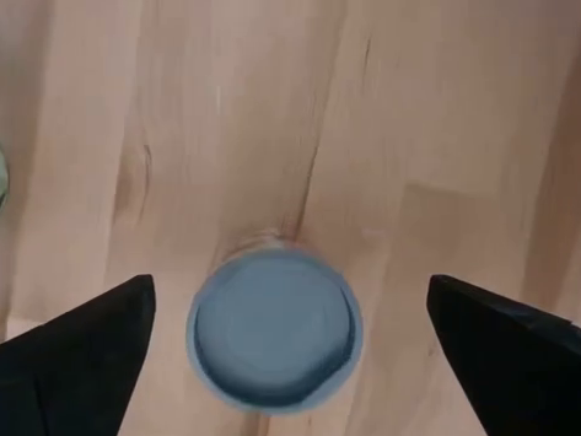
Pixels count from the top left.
depth to point [116, 232] (millimeters) = 189
depth to point [419, 80] (millimeters) = 192
depth to point [264, 262] (millimeters) = 140
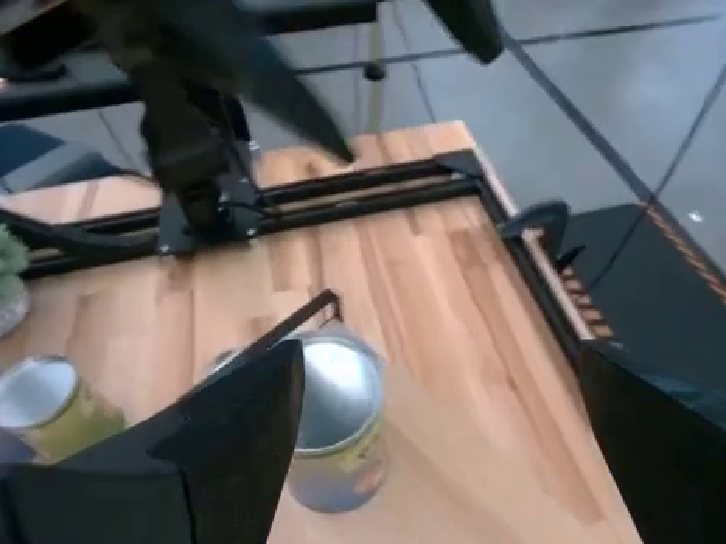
depth to point [325, 167] (millimeters) = 765
depth to point [722, 302] (millimeters) = 1537
depth to point [510, 493] (millimeters) = 305
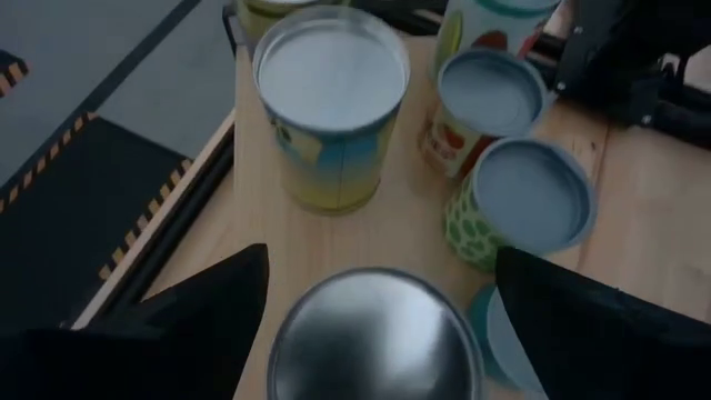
depth to point [536, 278] (millimeters) = 88
depth to point [286, 211] (millimeters) = 233
depth to point [200, 215] (millimeters) = 379
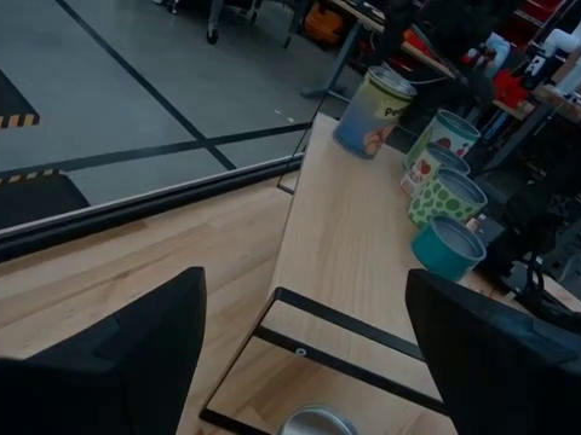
depth to point [188, 410] (millimeters) = 342
depth to point [72, 300] (millimeters) = 369
depth to point [322, 76] (millimeters) = 4139
